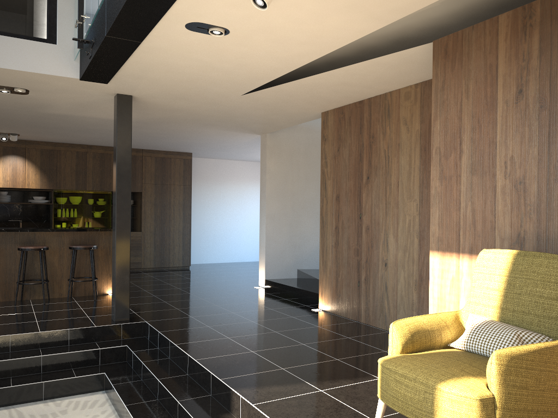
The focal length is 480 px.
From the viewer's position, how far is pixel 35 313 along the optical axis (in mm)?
6084

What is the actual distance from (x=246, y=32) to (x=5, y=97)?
383cm

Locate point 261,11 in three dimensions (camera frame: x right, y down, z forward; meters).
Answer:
(-0.12, -1.41, 3.32)

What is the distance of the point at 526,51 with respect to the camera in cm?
314

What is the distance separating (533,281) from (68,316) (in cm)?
522

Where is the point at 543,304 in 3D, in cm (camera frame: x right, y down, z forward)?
(149, 50, 272)

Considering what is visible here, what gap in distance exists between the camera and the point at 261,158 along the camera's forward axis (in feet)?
28.1

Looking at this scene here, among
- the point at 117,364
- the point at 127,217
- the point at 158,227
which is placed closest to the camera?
the point at 117,364

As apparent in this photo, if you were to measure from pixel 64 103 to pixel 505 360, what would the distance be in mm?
5912

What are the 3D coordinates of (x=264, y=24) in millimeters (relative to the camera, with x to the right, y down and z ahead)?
(-110, -1406, 3556)

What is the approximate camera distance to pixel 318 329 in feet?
18.0

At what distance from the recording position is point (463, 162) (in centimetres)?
357

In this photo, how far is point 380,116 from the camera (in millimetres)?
5561

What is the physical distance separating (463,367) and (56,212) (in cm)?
959

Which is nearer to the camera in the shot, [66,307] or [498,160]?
[498,160]

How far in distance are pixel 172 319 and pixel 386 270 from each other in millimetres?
2620

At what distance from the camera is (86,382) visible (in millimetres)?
4883

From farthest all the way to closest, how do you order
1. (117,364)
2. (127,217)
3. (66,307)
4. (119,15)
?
(66,307)
(127,217)
(117,364)
(119,15)

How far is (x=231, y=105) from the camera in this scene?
6229 mm

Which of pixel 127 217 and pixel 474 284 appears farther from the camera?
pixel 127 217

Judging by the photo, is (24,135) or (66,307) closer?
(66,307)

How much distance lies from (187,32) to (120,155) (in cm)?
239

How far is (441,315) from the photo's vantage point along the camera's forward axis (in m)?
3.10
